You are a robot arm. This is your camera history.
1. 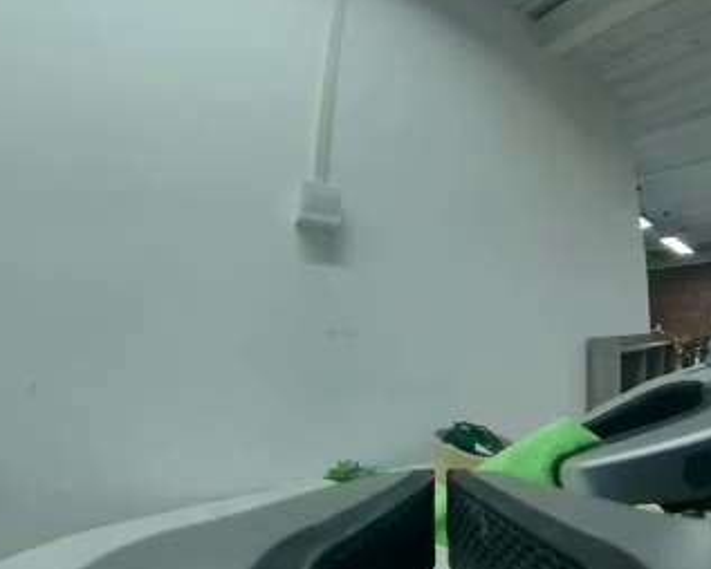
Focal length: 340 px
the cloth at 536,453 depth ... 13.8 centimetres
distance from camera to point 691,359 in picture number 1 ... 234.6 centimetres
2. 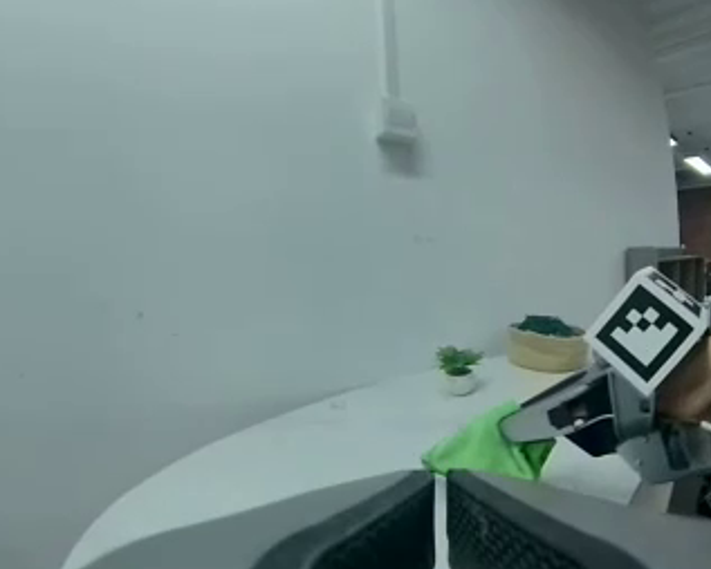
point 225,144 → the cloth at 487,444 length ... 64.5 centimetres
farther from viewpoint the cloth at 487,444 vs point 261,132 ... point 261,132
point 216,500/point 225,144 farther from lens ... point 225,144
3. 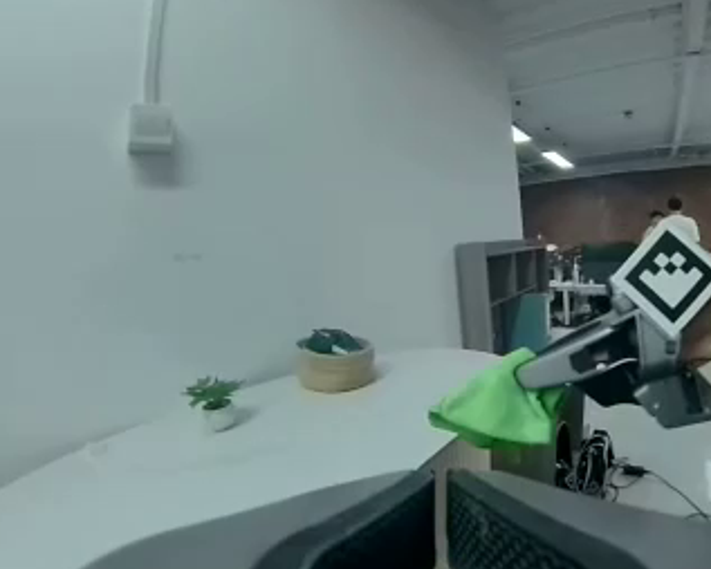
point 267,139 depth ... 84.7 centimetres
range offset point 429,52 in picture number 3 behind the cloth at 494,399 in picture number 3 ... 100.6 centimetres
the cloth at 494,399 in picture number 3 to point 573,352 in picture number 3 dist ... 9.0 centimetres
